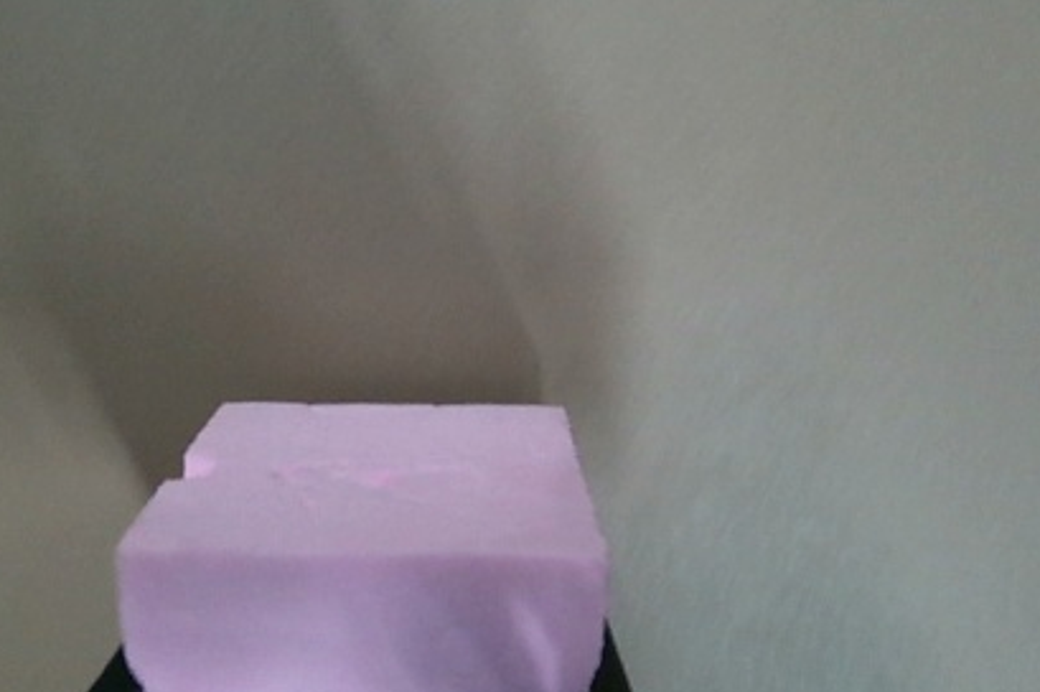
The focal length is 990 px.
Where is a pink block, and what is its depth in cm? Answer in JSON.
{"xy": [364, 588], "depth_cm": 12.1}
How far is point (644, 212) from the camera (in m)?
0.179
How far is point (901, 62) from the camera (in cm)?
17.1
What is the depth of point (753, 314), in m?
0.182
